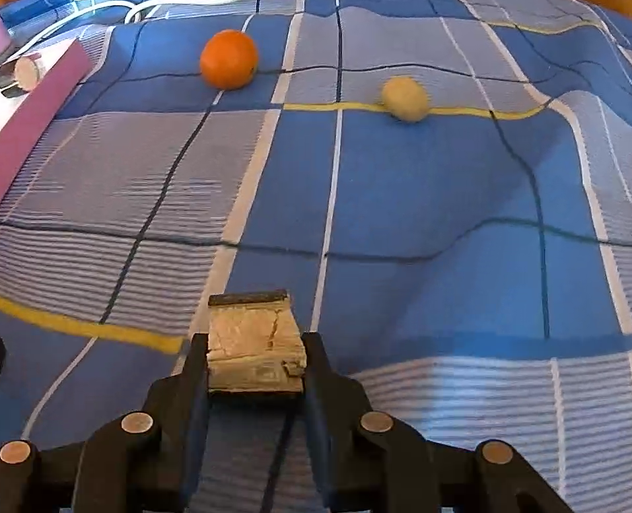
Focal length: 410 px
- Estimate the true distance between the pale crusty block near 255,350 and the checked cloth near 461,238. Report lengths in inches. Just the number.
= 3.6
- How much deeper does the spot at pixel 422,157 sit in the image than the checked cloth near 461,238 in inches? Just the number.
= 1.5
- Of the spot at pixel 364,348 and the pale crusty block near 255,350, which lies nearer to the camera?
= pale crusty block near 255,350
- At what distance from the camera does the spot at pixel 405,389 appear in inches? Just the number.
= 4.6
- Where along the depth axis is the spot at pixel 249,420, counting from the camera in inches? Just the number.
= 4.3
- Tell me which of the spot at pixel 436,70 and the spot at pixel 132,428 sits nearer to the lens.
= spot at pixel 132,428
